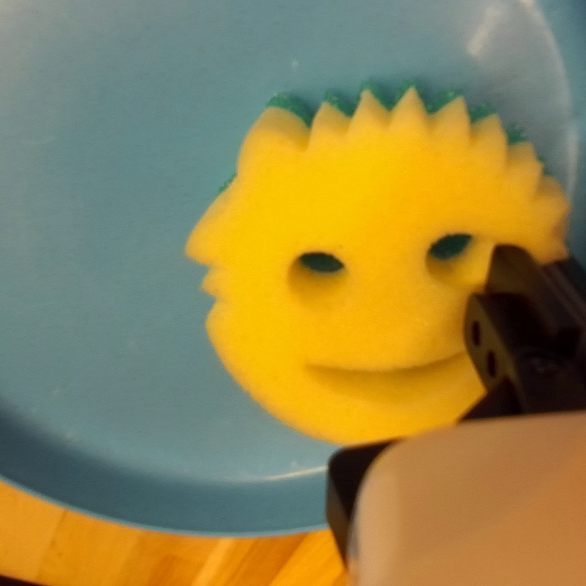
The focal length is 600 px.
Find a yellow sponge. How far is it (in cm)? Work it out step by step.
Location: (350, 230)
Edges: (274, 415), (463, 99)
Size in pixels = sqrt((463 - 274)**2 + (415 - 99)**2) = 368 px
Real size ~ 10.0 cm
Distance = focal length * real size / size in pixels = 600 * 10.0 / 368 = 16.3 cm
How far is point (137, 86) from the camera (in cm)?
16.9
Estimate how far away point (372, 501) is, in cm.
7.3
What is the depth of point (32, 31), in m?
0.162
